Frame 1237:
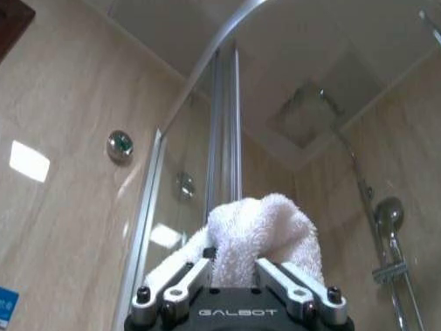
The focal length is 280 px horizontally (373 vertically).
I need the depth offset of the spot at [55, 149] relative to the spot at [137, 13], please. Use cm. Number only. -34.7
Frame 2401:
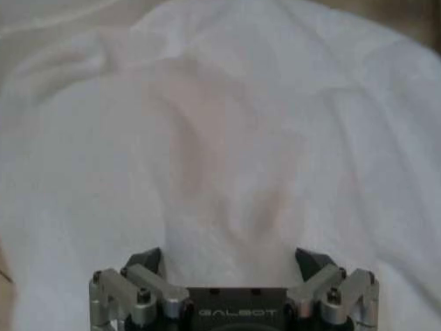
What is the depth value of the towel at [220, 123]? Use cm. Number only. 33.9
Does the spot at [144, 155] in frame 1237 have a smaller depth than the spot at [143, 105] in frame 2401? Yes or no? no
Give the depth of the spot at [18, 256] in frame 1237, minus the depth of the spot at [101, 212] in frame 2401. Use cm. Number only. 40.0
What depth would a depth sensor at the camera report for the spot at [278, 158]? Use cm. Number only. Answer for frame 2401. 30.3
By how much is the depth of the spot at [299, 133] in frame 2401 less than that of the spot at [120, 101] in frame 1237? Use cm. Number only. 78.7
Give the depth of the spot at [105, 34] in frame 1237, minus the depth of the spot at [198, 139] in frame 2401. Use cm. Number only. 87.1
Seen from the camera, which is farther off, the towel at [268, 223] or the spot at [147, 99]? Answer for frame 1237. spot at [147, 99]
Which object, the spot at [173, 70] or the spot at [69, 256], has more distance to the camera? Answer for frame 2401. spot at [173, 70]
